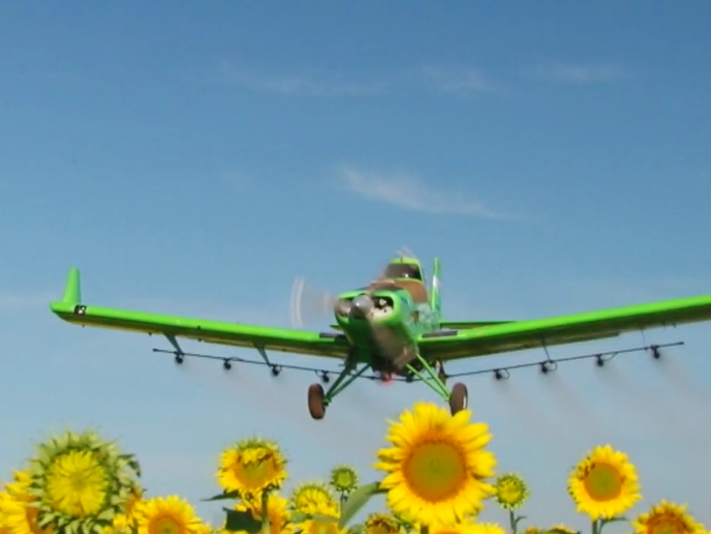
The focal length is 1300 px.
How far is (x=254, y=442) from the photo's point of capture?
1051cm

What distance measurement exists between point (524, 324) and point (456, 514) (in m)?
31.3

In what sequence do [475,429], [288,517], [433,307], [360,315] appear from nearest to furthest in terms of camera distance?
[475,429] → [288,517] → [360,315] → [433,307]

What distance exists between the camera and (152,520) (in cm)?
1143

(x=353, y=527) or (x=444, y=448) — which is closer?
(x=444, y=448)

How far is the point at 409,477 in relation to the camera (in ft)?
23.0

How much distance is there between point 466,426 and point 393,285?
2717 cm

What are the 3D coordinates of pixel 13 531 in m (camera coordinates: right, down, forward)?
(-1.79, 1.38, 6.77)

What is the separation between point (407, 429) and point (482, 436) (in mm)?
402

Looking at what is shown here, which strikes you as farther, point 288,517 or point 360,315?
point 360,315

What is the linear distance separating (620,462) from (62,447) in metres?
8.27

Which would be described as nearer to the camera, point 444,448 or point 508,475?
point 444,448

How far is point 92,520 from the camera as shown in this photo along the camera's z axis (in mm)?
4965

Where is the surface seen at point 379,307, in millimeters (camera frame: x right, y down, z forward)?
(605, 1025, 32579)

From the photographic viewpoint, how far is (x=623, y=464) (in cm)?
1243

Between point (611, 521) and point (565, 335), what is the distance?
84.7 feet

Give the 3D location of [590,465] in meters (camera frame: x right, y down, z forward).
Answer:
(2.24, 1.89, 12.50)

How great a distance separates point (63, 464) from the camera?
16.7 feet

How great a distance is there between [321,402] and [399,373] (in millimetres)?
2476

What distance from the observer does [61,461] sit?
5099 mm

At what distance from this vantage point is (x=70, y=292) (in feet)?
143

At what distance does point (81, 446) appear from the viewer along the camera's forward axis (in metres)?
5.12

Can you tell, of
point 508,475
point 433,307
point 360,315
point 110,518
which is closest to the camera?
point 110,518
